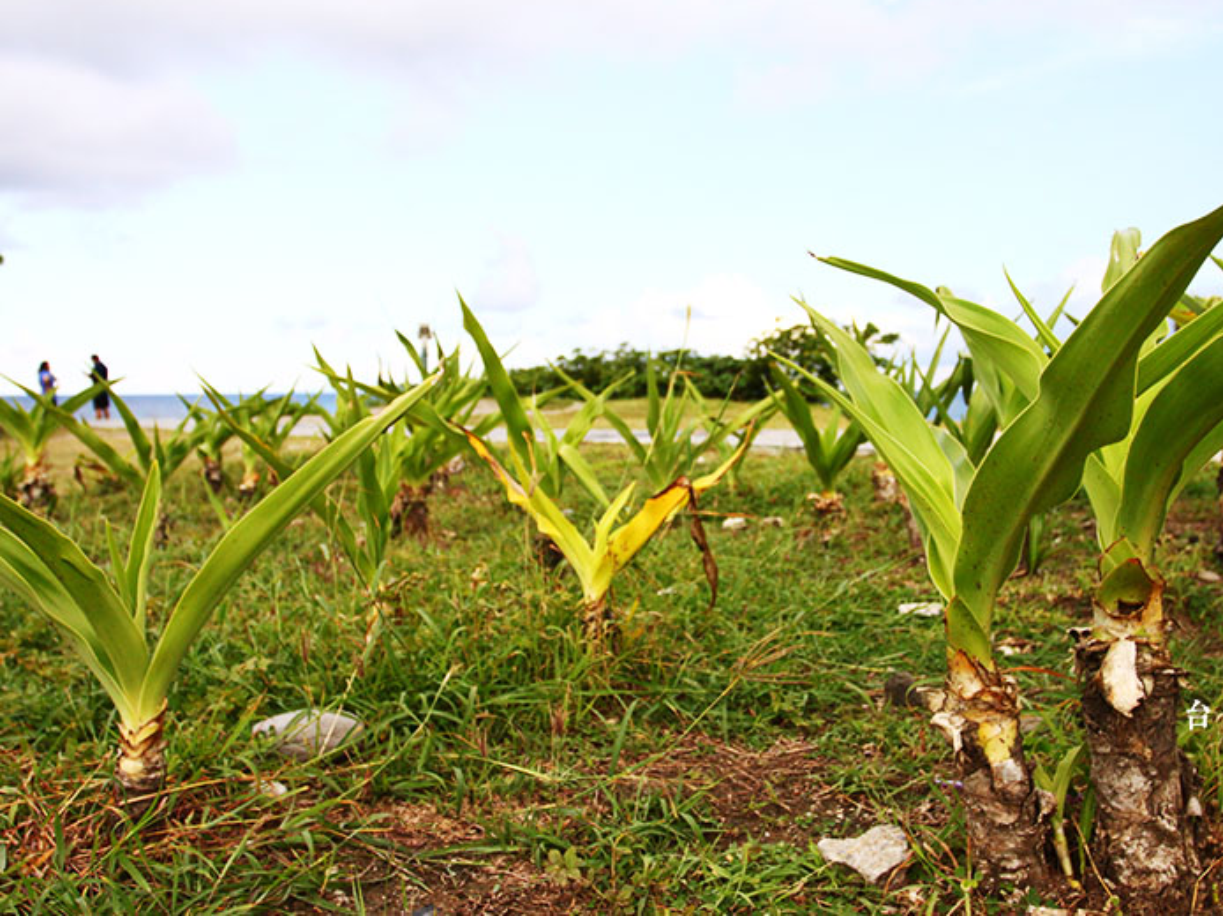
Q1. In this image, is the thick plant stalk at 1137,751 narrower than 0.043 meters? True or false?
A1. False

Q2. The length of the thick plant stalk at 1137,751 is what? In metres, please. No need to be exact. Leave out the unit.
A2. 0.4

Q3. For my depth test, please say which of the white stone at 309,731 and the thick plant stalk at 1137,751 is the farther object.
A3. white stone

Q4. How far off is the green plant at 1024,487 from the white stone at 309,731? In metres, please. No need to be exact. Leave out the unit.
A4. 1.1

